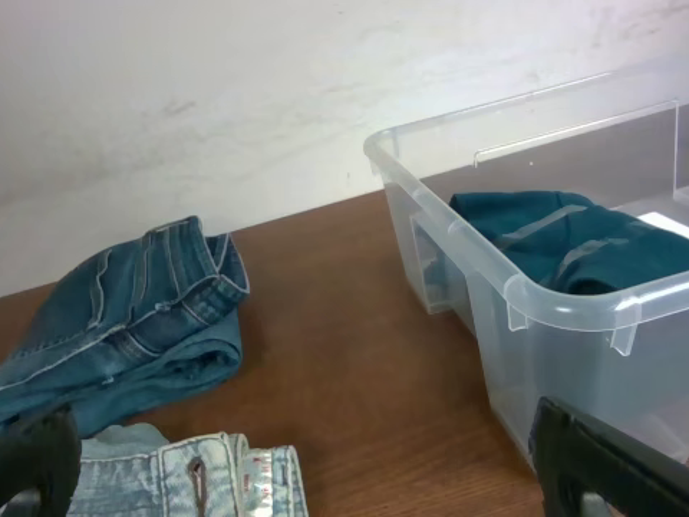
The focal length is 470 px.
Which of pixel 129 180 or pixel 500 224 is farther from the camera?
pixel 129 180

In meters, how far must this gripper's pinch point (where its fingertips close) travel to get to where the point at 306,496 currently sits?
0.205

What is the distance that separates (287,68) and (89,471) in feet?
1.522

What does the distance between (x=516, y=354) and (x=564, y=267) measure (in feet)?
0.266

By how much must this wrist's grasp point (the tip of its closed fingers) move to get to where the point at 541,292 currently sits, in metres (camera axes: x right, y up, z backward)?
(0.082, 0.021, -0.085)

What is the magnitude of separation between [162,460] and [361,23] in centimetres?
50.4

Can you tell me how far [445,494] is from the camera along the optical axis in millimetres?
257

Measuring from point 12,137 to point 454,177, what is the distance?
0.493m

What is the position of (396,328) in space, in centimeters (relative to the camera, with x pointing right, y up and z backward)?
(4.2, -5.7, -38.7)

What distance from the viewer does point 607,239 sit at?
303 mm

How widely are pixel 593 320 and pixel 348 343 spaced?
0.232 m

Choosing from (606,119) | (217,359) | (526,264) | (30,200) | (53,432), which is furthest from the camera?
(30,200)

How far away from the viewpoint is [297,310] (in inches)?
17.14

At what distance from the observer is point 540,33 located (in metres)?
0.607

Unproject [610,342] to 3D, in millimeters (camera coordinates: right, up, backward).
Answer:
(98, -31, -180)

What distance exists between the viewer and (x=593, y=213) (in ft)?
1.118

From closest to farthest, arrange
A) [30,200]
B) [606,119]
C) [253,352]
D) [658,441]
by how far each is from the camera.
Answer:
1. [658,441]
2. [253,352]
3. [606,119]
4. [30,200]

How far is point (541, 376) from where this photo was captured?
21.9 cm

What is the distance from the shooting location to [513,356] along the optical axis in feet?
0.782

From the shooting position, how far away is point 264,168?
59.5cm

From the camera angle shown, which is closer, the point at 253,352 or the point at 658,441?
the point at 658,441

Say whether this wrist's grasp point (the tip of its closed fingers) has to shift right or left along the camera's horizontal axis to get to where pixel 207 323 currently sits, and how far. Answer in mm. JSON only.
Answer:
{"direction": "left", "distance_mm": 101}

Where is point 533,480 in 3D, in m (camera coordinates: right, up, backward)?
(0.101, -0.119, -0.257)

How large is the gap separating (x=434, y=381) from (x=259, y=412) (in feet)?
0.416

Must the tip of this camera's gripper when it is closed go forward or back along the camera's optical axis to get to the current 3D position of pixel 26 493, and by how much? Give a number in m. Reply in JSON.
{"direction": "back", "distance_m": 0.019}

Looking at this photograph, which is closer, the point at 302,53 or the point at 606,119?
the point at 606,119

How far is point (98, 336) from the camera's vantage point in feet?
1.164
